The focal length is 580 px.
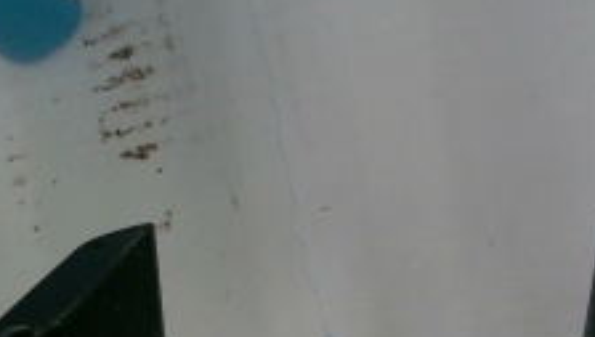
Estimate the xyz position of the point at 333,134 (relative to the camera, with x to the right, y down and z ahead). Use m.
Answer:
(0.016, -0.015, 0.258)

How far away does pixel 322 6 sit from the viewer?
26.7cm

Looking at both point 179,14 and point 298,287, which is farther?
point 179,14

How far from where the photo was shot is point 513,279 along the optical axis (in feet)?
0.808

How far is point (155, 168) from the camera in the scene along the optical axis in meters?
0.258

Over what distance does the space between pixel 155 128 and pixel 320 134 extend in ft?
0.239

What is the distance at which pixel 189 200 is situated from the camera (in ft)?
0.838

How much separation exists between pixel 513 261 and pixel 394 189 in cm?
6.1

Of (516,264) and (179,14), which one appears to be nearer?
(516,264)

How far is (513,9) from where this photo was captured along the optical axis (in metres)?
0.265

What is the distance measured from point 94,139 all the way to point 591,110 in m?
0.222

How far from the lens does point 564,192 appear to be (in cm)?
25.2

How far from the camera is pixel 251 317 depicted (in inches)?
9.72

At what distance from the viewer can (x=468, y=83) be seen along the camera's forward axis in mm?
260

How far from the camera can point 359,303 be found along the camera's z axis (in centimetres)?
24.6

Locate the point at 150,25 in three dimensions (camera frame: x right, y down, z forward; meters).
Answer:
(-0.066, -0.063, 0.268)

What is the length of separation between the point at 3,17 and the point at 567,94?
23.1cm

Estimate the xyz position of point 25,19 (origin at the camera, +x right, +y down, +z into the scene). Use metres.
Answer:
(-0.103, -0.056, 0.228)

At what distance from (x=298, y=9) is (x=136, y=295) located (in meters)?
0.201

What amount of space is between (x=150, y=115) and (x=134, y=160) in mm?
21
